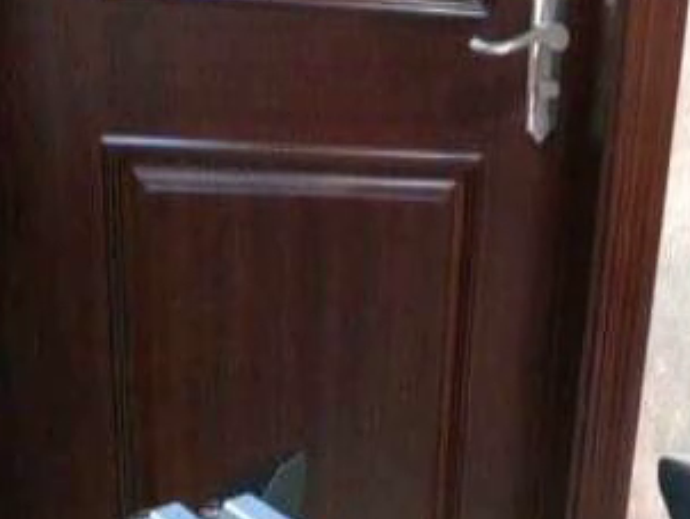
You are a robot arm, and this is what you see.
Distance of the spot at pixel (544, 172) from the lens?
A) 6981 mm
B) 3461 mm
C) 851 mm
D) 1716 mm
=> C) 851 mm
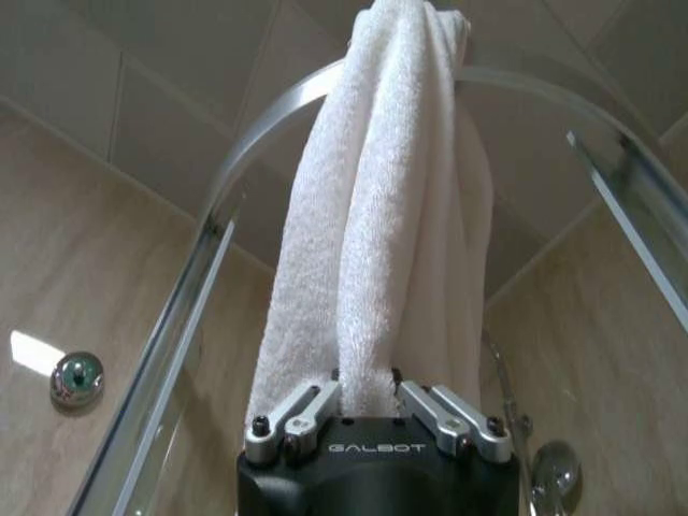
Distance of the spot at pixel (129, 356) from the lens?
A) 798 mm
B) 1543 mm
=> A) 798 mm
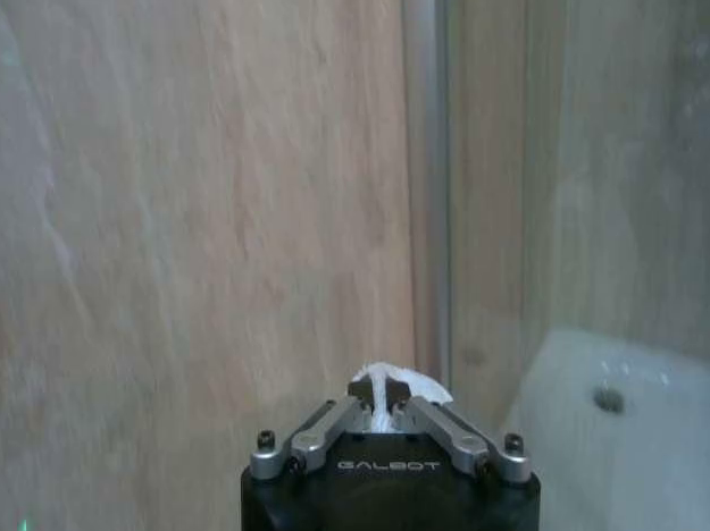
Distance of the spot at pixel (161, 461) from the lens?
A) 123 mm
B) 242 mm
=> B) 242 mm
